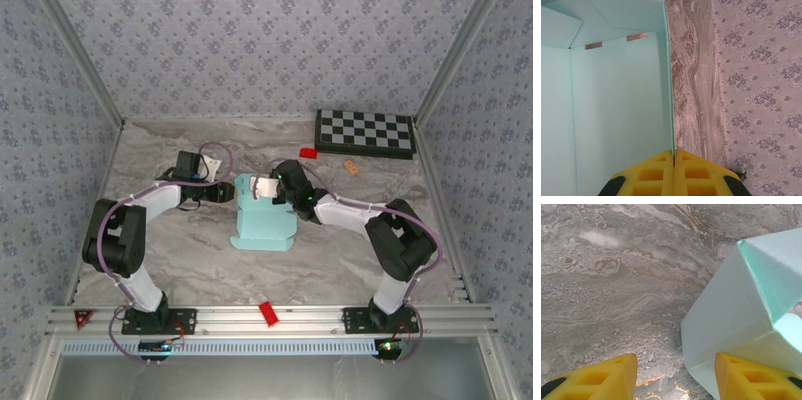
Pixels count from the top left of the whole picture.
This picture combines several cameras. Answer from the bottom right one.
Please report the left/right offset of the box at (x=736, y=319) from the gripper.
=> Right by 3.1 centimeters
